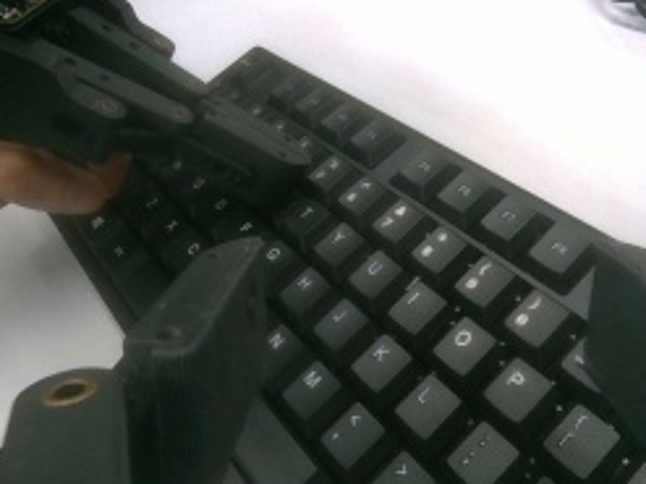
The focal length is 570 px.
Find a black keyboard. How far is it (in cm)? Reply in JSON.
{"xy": [435, 440], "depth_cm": 14.4}
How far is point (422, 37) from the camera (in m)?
0.287
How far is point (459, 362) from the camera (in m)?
0.154
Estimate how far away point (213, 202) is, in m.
0.221
